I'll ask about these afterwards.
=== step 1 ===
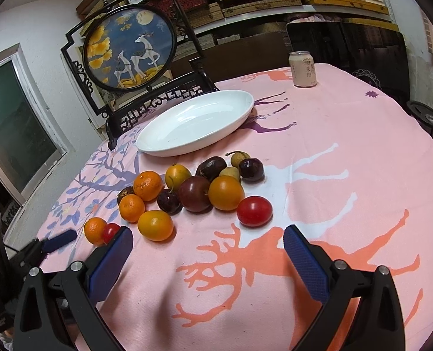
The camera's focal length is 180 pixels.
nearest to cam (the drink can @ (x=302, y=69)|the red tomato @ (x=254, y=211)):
The red tomato
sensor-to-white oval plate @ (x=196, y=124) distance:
15 inches
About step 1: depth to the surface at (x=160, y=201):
8 inches
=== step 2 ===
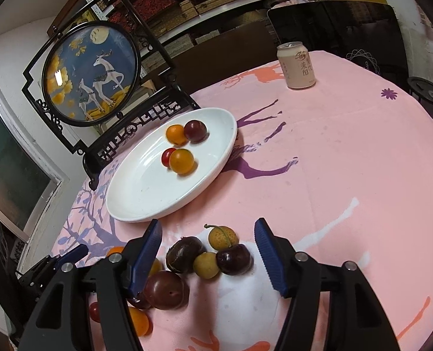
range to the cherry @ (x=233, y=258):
5 inches
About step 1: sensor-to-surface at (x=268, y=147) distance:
10 inches
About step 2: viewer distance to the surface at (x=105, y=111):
16 inches
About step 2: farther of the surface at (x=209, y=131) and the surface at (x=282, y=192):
The surface at (x=209, y=131)
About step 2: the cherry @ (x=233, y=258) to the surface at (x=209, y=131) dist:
9 inches
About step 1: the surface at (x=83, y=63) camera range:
15 inches
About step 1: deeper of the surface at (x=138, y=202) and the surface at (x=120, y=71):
The surface at (x=120, y=71)
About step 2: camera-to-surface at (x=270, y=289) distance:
5 inches
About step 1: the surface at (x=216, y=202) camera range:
7 inches
